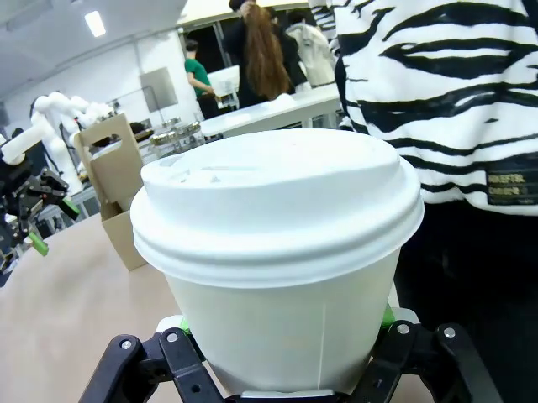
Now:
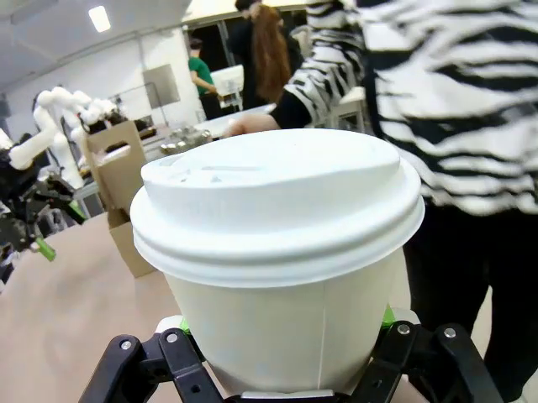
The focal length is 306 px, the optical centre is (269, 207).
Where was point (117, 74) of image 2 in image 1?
[114, 78]
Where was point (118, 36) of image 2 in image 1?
[114, 41]
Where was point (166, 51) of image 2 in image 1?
[163, 54]
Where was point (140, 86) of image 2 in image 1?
[138, 90]
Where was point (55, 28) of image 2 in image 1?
[51, 35]
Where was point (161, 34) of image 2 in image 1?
[157, 37]
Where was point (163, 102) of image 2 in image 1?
[161, 105]
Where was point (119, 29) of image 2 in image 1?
[115, 34]
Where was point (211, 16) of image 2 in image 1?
[206, 18]
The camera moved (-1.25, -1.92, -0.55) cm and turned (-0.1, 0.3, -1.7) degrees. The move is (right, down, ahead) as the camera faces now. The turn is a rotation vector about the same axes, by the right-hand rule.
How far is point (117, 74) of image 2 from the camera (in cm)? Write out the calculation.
Match in image 1: (114, 78)
Lens distortion: too large to triangulate
Depth by eye: about 524.7 cm
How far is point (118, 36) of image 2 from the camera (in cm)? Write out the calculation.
Match in image 1: (114, 41)
Lens distortion: too large to triangulate
Depth by eye: about 484.1 cm
